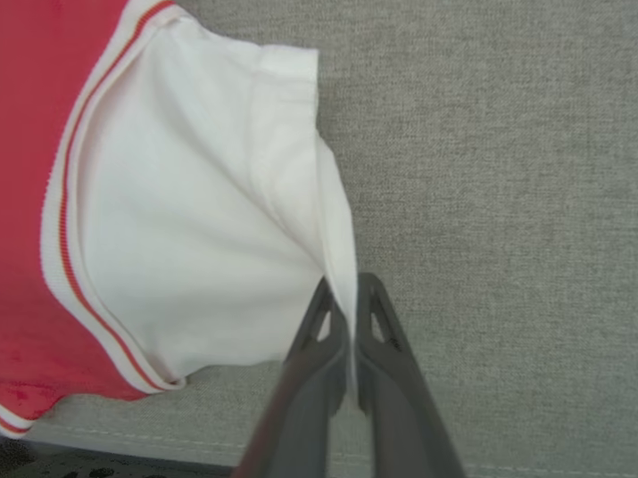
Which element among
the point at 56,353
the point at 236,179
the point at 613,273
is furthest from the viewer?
the point at 56,353

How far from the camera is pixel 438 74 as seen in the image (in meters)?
0.153

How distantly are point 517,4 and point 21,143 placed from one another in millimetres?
183

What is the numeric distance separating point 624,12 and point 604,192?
6.3 cm

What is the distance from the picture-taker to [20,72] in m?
0.163

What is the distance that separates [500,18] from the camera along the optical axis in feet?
0.493

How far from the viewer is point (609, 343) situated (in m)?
0.148

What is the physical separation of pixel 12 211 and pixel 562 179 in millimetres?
192

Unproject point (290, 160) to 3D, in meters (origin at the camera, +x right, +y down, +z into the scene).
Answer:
(-0.007, -0.020, 0.111)

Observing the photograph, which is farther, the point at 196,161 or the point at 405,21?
the point at 405,21

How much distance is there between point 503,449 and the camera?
0.536 ft

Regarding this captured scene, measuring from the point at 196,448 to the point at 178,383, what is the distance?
3.3 cm

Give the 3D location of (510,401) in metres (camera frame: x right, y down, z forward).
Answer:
(0.071, 0.061, 0.158)

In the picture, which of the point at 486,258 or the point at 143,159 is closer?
the point at 143,159

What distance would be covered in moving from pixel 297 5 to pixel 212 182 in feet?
0.265

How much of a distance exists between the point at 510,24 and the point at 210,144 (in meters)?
0.112

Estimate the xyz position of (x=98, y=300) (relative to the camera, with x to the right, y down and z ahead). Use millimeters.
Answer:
(-71, 20, 142)

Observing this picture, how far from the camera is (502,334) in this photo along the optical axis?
153 millimetres

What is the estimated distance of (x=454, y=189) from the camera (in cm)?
15.2

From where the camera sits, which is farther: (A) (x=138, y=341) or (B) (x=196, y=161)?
(A) (x=138, y=341)

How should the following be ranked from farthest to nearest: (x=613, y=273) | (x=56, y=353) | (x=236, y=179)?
(x=56, y=353)
(x=613, y=273)
(x=236, y=179)

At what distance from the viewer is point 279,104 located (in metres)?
0.117

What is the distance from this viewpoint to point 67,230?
0.138m
